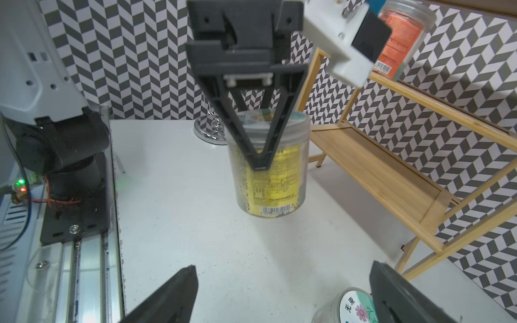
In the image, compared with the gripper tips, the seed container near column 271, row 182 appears higher.
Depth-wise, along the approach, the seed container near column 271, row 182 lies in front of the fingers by 3.0 inches.
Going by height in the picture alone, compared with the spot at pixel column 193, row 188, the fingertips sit lower.
